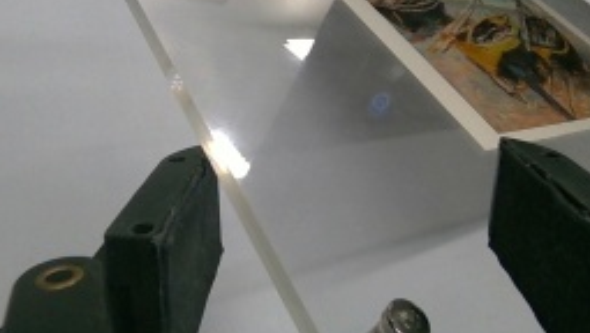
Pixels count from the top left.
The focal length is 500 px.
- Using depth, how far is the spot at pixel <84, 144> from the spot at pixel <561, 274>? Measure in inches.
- 4.8 in.
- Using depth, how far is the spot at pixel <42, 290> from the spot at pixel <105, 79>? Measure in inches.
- 4.4 in.
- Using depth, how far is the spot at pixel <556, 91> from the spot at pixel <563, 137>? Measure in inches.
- 1.2 in.
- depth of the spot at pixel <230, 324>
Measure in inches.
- 5.2 in.
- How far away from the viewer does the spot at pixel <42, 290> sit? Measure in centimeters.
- 6.1 cm.
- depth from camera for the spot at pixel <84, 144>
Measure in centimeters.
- 14.3 cm.
